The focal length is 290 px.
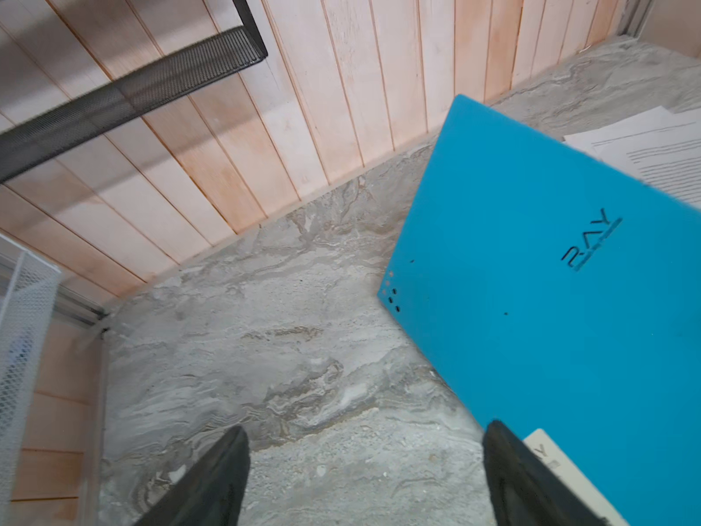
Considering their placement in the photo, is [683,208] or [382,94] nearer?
[683,208]

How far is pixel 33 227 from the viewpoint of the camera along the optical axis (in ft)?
1.462

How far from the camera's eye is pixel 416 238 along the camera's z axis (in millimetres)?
324

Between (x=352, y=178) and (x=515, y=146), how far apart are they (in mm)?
355

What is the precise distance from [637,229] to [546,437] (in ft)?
0.537

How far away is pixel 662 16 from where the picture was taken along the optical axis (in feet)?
1.856

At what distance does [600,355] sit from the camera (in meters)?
0.194

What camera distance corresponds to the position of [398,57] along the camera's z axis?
1.606ft

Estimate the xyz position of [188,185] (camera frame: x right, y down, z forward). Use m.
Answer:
(-0.259, -0.116, 0.491)

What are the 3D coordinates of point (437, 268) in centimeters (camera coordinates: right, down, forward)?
(9.2, 0.6, 30.7)

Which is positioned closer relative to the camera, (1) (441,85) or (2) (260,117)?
(2) (260,117)

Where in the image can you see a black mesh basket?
(112, 100)

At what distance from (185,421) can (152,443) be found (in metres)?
0.046

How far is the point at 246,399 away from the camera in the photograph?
1.254 ft

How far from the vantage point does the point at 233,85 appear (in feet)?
1.414

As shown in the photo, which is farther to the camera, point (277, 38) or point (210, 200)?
point (210, 200)

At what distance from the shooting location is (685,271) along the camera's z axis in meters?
0.156

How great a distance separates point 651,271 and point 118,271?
695 millimetres
